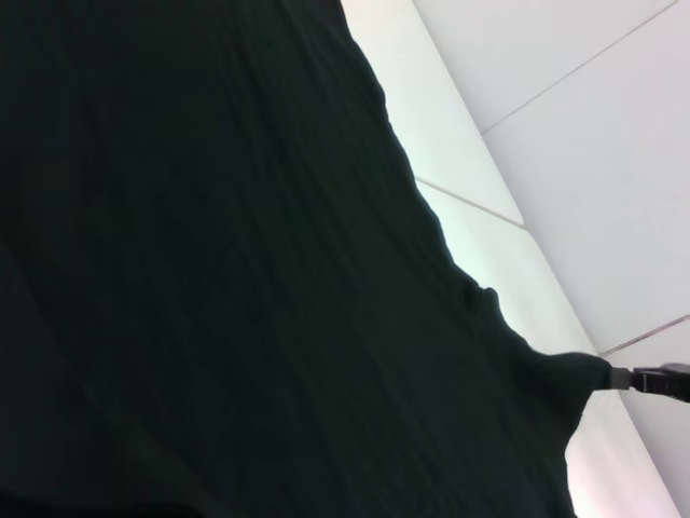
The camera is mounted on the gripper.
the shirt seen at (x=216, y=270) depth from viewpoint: 0.338 meters.
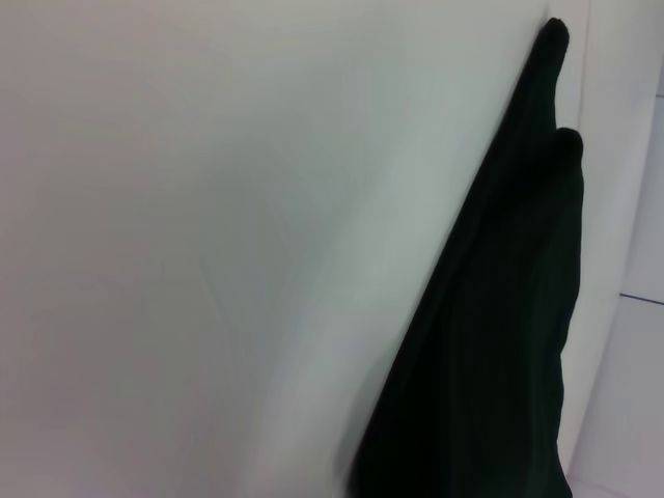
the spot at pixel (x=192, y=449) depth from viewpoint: 0.111 meters.
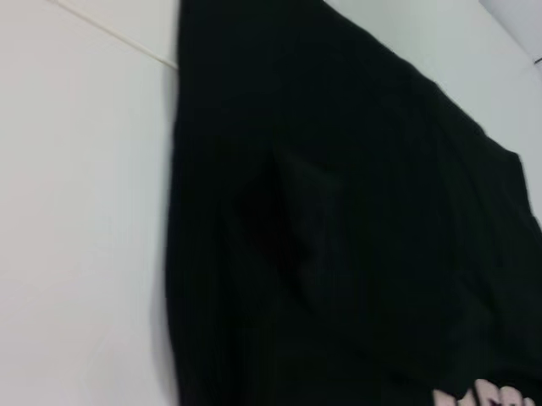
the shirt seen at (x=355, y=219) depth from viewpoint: 0.369 meters.
